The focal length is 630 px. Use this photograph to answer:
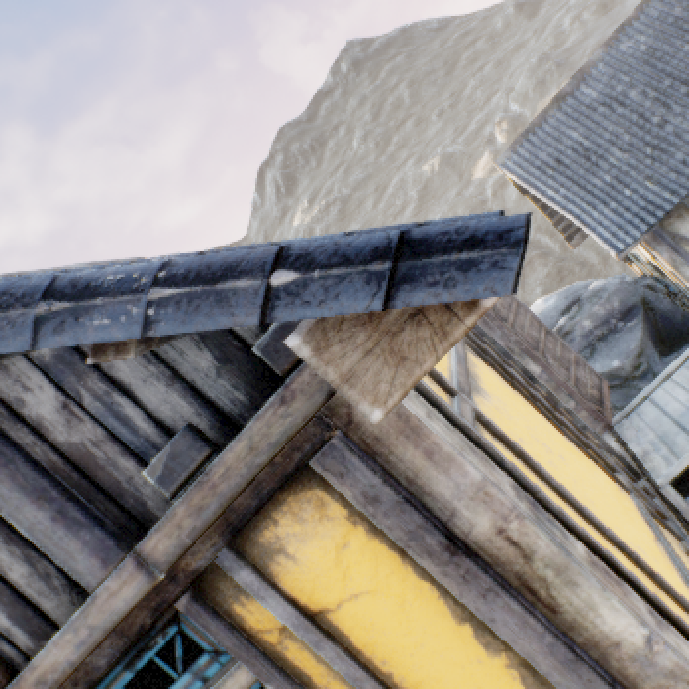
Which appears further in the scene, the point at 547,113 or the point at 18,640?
the point at 547,113

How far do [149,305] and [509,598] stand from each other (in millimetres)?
1663

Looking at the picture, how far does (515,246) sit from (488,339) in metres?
4.68

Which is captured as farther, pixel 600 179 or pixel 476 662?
pixel 600 179

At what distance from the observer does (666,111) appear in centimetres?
1236

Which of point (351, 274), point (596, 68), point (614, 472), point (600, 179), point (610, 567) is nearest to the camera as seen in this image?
point (351, 274)

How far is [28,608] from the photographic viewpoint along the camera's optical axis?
7.44 ft

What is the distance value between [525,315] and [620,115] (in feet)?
25.3

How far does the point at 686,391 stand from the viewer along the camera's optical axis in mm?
6325

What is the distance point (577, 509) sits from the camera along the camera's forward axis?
2853mm

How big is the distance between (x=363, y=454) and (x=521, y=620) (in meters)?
0.81

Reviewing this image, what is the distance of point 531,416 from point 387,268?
3255 mm

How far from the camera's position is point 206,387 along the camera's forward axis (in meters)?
2.00

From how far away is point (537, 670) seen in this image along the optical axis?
2245mm

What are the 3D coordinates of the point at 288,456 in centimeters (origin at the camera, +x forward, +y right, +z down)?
(223, -19, 39)

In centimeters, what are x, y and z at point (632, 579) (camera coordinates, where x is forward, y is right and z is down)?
(248, 115, 93)

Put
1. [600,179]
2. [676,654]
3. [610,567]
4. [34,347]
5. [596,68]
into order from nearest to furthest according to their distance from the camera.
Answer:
[34,347], [676,654], [610,567], [600,179], [596,68]

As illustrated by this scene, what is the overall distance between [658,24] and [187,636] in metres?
15.0

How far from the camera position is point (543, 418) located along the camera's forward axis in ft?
14.7

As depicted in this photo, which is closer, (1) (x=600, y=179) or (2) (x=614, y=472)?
(2) (x=614, y=472)

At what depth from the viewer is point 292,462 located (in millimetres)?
2233

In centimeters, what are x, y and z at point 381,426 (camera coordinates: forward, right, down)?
(224, 13, 29)

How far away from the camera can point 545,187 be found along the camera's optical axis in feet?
44.3
